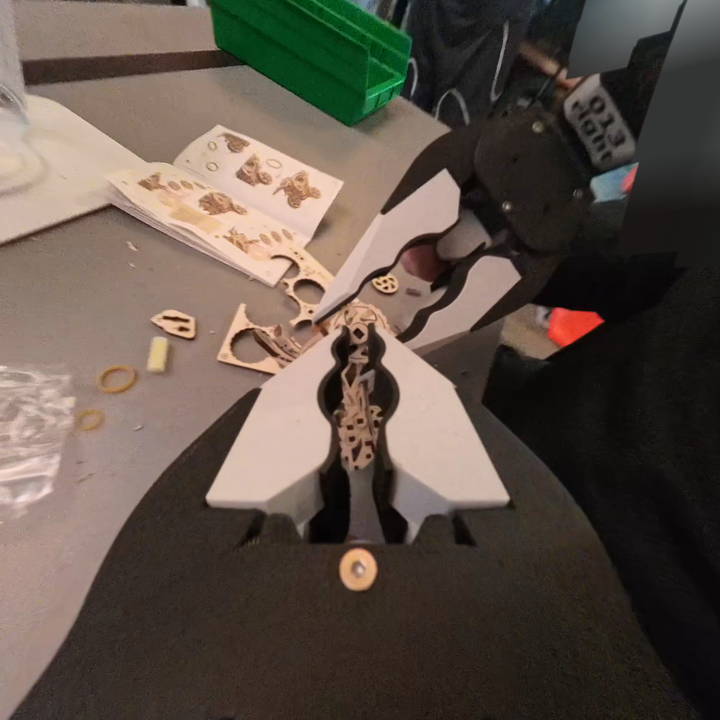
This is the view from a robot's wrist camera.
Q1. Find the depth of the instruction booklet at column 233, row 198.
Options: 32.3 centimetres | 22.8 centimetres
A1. 32.3 centimetres

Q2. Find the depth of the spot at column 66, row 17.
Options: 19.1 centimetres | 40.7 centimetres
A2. 40.7 centimetres

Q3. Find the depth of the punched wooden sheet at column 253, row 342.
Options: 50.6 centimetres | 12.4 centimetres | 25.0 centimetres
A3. 25.0 centimetres

